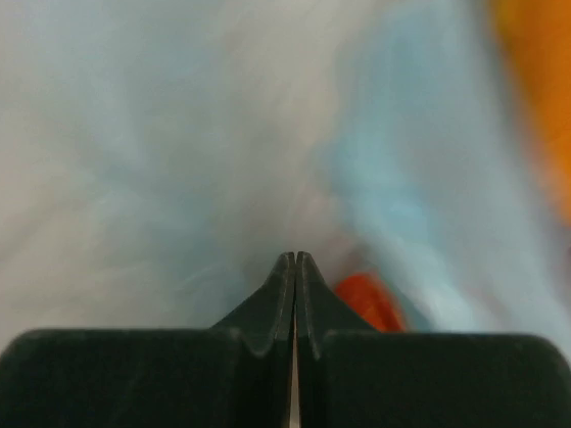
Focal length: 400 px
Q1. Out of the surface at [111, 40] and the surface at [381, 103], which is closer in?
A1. The surface at [111, 40].

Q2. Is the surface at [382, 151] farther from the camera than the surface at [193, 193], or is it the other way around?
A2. The surface at [382, 151].

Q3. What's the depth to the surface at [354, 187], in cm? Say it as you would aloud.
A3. Sixteen centimetres.

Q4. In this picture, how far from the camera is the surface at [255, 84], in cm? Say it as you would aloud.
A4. Thirteen centimetres.

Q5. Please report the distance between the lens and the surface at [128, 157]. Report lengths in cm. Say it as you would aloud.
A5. Twelve centimetres.

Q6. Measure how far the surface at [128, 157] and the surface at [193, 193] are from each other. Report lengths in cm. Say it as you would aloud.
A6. Two centimetres.

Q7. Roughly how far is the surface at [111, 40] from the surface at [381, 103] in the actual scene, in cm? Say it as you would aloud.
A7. Nine centimetres.

